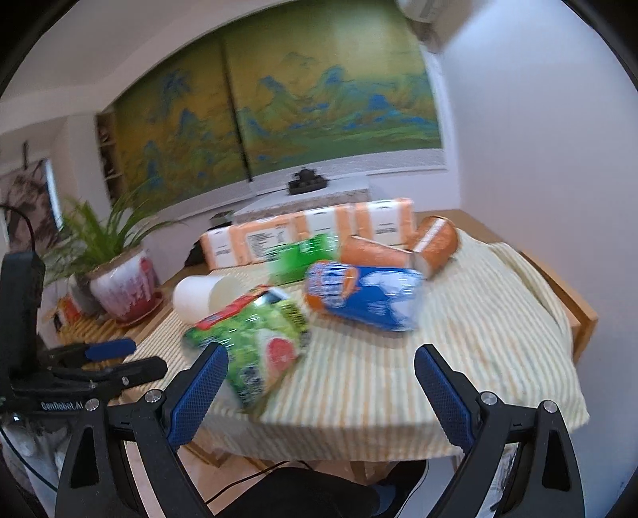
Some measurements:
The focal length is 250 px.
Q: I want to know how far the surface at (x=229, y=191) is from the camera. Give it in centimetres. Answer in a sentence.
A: The camera sees the surface at (x=229, y=191) at a depth of 182.4 cm.
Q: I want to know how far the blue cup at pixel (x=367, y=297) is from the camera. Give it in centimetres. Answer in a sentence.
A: The camera sees the blue cup at pixel (x=367, y=297) at a depth of 23.3 cm.
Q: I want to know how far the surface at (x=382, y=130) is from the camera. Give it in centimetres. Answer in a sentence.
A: The camera sees the surface at (x=382, y=130) at a depth of 148.1 cm.
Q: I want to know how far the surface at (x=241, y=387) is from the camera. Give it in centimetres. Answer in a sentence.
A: The camera sees the surface at (x=241, y=387) at a depth of 15.3 cm.
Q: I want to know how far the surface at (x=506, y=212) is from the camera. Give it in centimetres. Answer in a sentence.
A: The camera sees the surface at (x=506, y=212) at a depth of 96.6 cm.
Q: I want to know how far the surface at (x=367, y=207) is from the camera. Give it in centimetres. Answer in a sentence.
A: The camera sees the surface at (x=367, y=207) at a depth of 43.1 cm.
